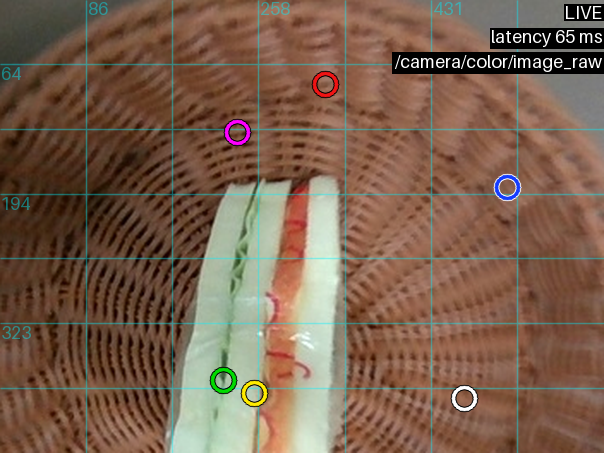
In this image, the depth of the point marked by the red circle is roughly 272 mm.
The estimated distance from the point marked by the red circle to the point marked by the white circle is 150 mm.
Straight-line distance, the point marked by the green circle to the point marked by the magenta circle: 113 mm.
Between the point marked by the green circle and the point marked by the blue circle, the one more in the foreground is the point marked by the green circle.
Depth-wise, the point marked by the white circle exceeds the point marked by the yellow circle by 82 mm.
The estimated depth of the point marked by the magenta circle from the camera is 287 mm.
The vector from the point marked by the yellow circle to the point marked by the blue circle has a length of 134 mm.
